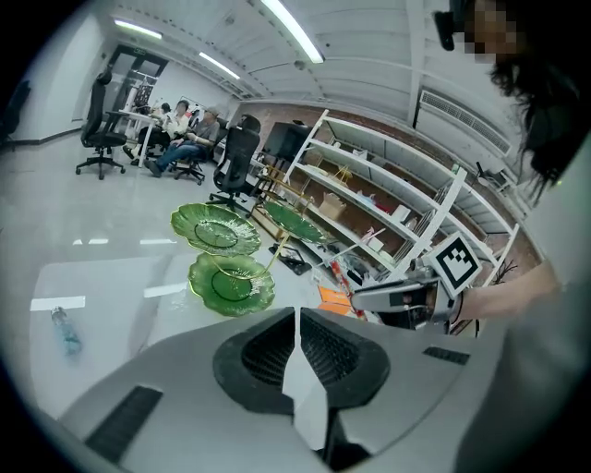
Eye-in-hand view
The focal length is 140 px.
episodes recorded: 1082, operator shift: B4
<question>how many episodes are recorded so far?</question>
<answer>1082 episodes</answer>
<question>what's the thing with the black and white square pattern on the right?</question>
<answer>It's a square fiducial-style marker, mounted by the hand-held device at the person's arm.</answer>
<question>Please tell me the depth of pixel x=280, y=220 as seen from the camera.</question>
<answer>0.9 ft</answer>
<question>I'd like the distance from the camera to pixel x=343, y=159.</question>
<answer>5.7 ft</answer>
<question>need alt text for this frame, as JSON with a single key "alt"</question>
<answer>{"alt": "Fisheye wrist-camera view of green scalloped plates on a white table, with shelves and seated people behind"}</answer>
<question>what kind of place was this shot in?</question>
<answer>It's an indoor office or lab-type room with desk chairs, white shelving and strip lights.</answer>
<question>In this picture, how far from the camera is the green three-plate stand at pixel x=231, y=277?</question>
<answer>1.2 ft</answer>
